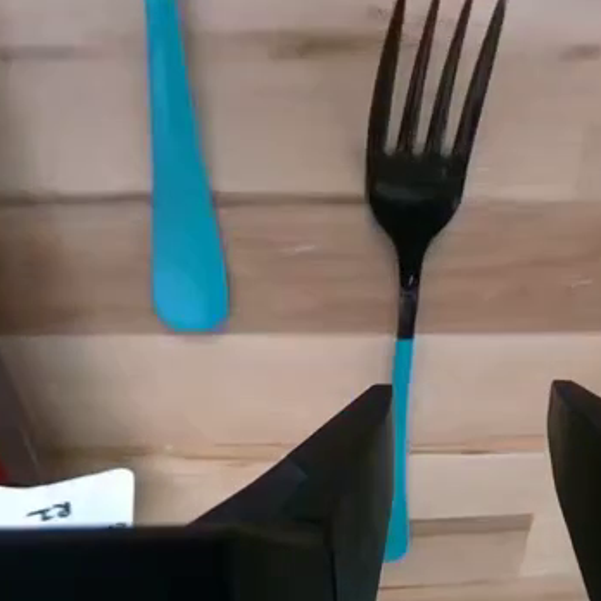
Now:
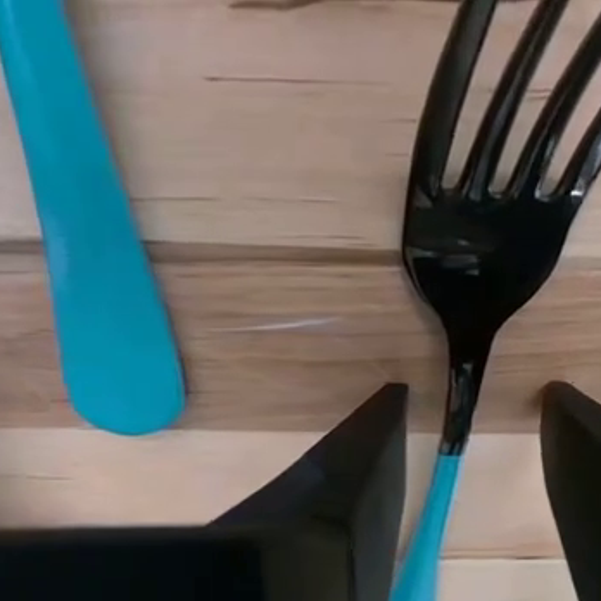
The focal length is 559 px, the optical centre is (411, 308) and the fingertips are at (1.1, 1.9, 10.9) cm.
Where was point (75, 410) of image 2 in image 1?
[157, 317]
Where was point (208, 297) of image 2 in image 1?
[248, 232]
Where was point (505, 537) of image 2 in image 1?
[457, 432]
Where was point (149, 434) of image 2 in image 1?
[204, 335]
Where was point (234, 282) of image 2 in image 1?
[265, 220]
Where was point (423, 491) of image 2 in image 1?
[389, 373]
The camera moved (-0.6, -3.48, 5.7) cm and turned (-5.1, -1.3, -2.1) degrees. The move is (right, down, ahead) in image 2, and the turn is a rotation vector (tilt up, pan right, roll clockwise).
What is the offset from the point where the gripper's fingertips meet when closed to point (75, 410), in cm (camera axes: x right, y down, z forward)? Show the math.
Match in image 1: (157, 317)
Lens distortion: small
Corrected for the turn = (157, 317) rotated by (5.1, 1.3, 2.1) degrees = (172, 258)
Parallax in y = 258 - 410 = -152 px
Pixels from centre = 258 - 308 = -50 px
Depth = (focal length × move down - pixels from centre × move ahead) / parallax = (559 × (-3.48) - (-50) × 5.7) / (-152) = (-1945.32 - (-285)) / (-152) = -1660.32 / (-152) = 10.9 cm
Right of the camera = (x - centre x) × depth / focal length = (75 - 411) × 10.9 / 559 = -6.6 cm
Down from the camera = (y - centre y) × depth / focal length = (410 - 308) × 10.9 / 559 = 2.0 cm
Offset = (right, down, depth) - fingertips = (-6.6, 2.0, 10.9) - (1.1, 1.9, 10.9) = (-7.7, 0.1, 0.0) cm
Is that point where the fingertips would close? no
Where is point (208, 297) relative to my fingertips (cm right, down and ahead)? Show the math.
Match in image 1: (248, 232)
Lens distortion: small
Corrected for the turn = (248, 232) rotated by (5.1, 1.3, 2.1) degrees = (263, 175)
Parallax in y = 175 - 297 = -122 px
Pixels from centre = 175 - 308 = -133 px
Depth = (focal length × move down - pixels from centre × move ahead) / parallax = (559 × (-3.48) - (-133) × 5.7) / (-122) = (-1945.32 - (-758.1)) / (-122) = -1187.22 / (-122) = 9.7 cm
Right of the camera = (x - centre x) × depth / focal length = (208 - 411) × 9.7 / 559 = -3.5 cm
Down from the camera = (y - centre y) × depth / focal length = (297 - 308) × 9.7 / 559 = -0.2 cm
Offset = (right, down, depth) - fingertips = (-3.5, -0.2, 9.7) - (1.1, 1.9, 10.9) = (-4.6, -2.1, -1.2) cm
Is that point where the fingertips would close? no
